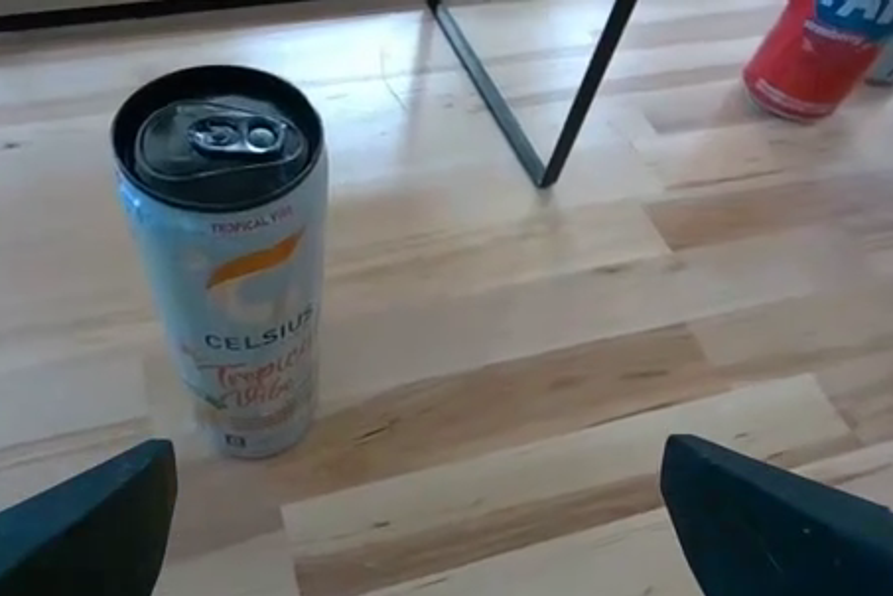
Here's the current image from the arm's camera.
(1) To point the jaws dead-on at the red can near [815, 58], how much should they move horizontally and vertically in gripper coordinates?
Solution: 27.3 cm right, 9.9 cm up
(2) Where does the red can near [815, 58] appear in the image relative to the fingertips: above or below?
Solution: above
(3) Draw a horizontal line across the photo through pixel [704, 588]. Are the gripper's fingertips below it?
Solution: no
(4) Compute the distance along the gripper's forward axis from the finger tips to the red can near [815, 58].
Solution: 34.1 cm
